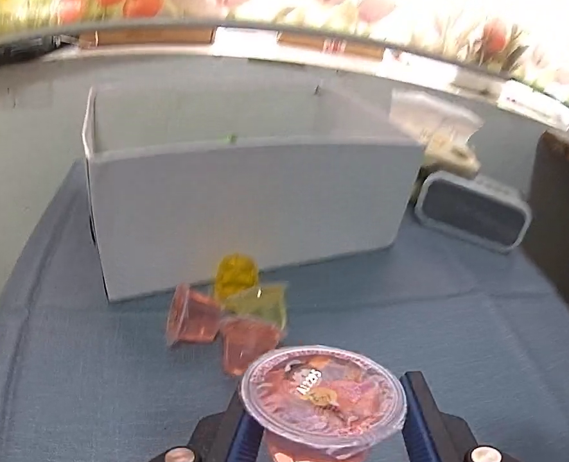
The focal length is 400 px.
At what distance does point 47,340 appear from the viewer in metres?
0.25

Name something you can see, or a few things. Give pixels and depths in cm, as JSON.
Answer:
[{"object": "pink jelly cup", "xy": [322, 414], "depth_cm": 9.7}, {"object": "open white box", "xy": [251, 202], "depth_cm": 29.9}, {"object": "grey speaker", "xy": [472, 215], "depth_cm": 43.1}]

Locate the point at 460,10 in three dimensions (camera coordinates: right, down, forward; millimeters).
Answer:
(285, -394, 558)

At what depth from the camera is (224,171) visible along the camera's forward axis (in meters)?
0.27

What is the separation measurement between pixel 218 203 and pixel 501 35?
64.9cm

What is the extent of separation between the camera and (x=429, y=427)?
0.08 m

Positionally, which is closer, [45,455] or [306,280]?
[45,455]

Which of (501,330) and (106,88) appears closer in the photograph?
(501,330)

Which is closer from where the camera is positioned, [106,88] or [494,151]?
[106,88]

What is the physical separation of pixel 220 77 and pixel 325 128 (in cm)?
20.2

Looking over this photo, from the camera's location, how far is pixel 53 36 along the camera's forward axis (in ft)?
1.45

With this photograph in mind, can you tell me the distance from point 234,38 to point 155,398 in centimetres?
63.7

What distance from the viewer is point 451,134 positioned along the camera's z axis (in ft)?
1.59

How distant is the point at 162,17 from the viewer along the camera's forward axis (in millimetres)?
483

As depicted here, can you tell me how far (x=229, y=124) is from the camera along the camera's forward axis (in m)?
0.47

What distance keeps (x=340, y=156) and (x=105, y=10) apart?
421 mm

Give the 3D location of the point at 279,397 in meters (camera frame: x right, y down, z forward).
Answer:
(-0.002, 0.046, 0.103)

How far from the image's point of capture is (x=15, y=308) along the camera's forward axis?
0.27 m
